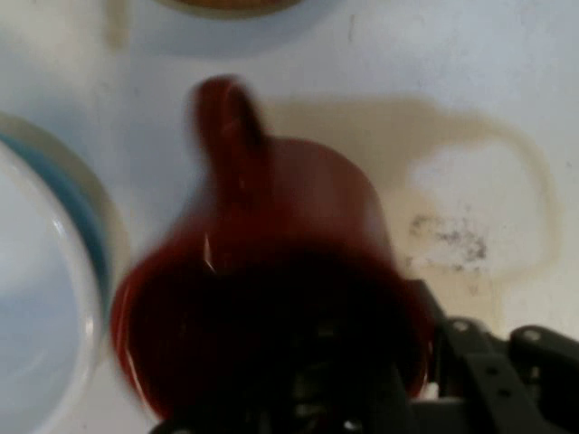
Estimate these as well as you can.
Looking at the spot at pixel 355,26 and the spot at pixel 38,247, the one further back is the spot at pixel 38,247.
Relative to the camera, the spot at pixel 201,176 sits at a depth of 10.0 in.
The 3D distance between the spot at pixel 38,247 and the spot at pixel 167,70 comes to 4.3 in.
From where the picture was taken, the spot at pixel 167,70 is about 9.7 in away.
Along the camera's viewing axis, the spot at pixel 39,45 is 9.9 in out.
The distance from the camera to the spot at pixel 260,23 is 9.3 in.
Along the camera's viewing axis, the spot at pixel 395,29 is 9.0 in out.
